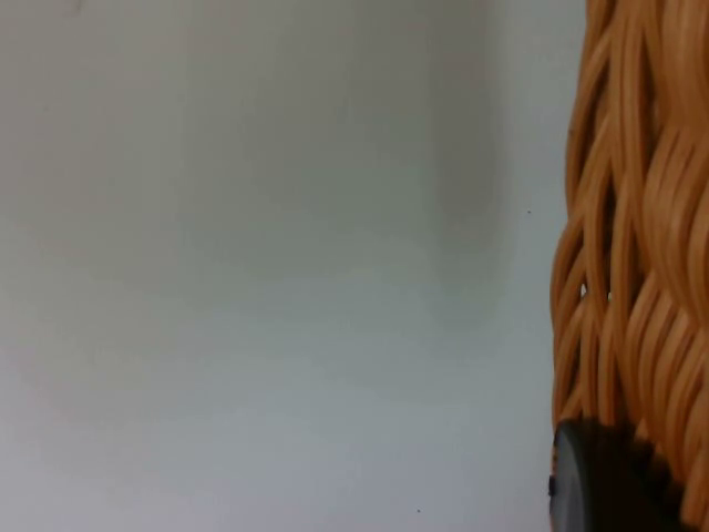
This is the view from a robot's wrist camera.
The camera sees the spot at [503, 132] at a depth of 0.305 m.
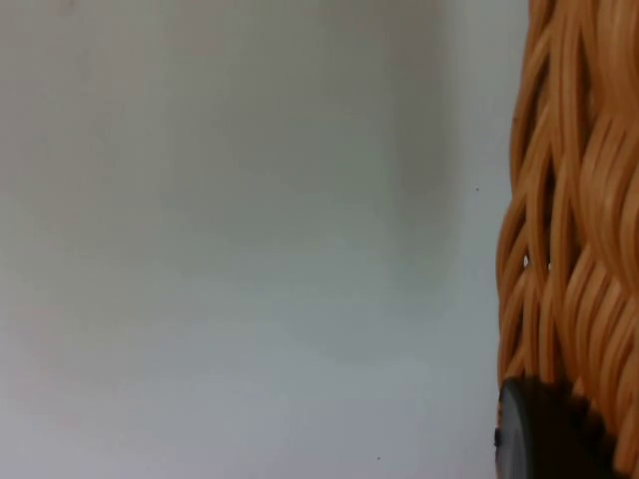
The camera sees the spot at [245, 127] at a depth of 0.257 m.
